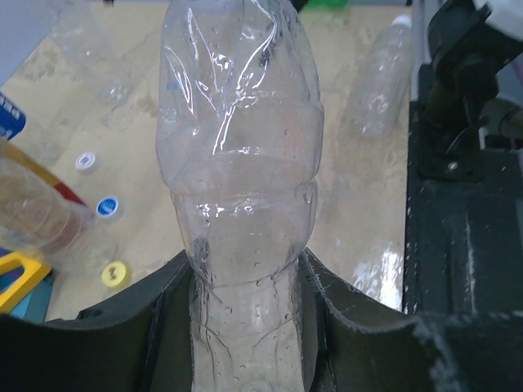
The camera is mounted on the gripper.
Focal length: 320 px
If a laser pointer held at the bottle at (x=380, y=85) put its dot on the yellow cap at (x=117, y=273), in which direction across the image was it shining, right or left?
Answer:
Left
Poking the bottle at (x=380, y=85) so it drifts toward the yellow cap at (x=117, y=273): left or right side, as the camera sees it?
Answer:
Right
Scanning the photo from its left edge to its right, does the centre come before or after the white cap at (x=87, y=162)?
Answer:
After
